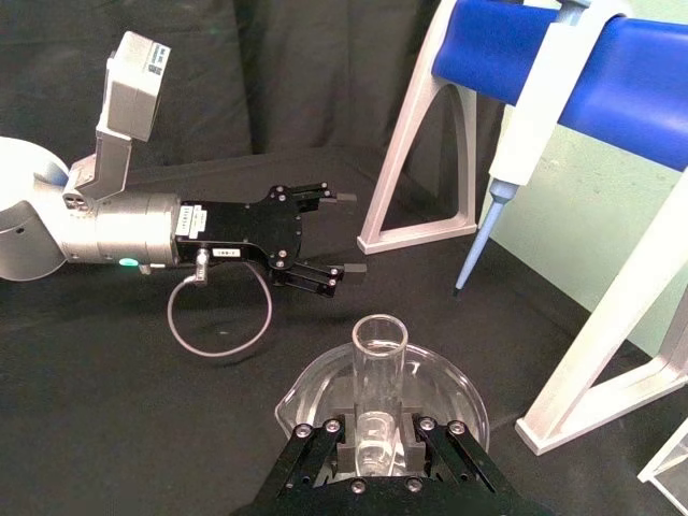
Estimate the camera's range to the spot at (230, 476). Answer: 29 cm
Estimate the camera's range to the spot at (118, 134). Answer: 24 cm
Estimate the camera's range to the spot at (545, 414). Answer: 30 cm
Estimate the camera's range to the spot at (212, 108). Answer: 68 cm
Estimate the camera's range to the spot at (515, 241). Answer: 92 cm
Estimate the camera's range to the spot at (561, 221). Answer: 80 cm
